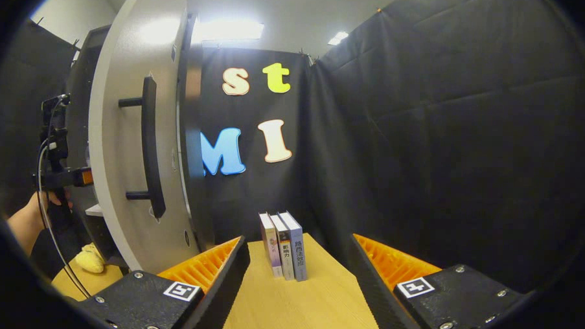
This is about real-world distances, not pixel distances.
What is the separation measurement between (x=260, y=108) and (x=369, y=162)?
2.209 feet

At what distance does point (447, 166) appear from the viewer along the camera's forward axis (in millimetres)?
504

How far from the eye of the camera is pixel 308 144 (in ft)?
3.801

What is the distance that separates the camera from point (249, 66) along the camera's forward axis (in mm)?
1103

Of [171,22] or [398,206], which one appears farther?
[398,206]

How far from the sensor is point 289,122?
1.162m

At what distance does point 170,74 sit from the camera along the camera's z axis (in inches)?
12.29

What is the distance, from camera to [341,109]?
1.015 meters

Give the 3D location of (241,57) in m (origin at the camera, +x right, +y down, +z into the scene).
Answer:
(-0.318, -0.741, 1.088)

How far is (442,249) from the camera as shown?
51.8cm

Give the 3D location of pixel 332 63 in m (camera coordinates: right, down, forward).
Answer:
(0.229, -0.646, 1.030)

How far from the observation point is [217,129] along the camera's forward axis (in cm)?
101.3

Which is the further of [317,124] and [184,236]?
[317,124]

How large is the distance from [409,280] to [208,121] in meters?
1.093

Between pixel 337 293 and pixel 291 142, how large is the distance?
891mm

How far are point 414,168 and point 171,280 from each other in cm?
74.0

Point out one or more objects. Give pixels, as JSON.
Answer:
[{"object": "cabinet door", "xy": [130, 122]}]

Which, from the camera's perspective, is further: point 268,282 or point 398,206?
point 398,206
